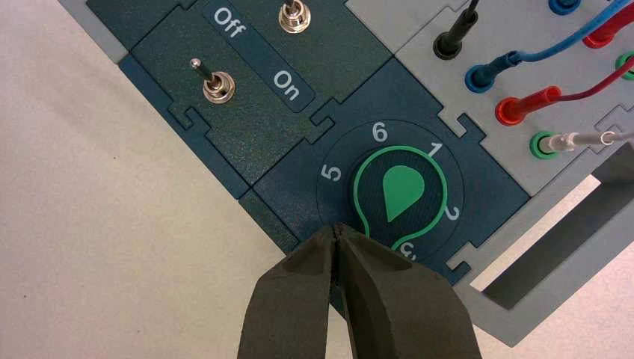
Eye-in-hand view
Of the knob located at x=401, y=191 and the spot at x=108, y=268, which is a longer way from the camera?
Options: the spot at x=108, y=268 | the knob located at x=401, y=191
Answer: the spot at x=108, y=268
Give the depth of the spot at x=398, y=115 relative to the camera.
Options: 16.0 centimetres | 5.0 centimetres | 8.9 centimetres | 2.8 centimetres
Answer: 16.0 centimetres
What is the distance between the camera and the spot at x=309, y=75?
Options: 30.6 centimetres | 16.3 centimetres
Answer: 16.3 centimetres
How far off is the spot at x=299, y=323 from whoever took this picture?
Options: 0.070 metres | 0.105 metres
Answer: 0.070 metres
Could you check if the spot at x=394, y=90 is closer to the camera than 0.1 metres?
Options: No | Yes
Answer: No
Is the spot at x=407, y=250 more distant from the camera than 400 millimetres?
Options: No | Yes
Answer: No
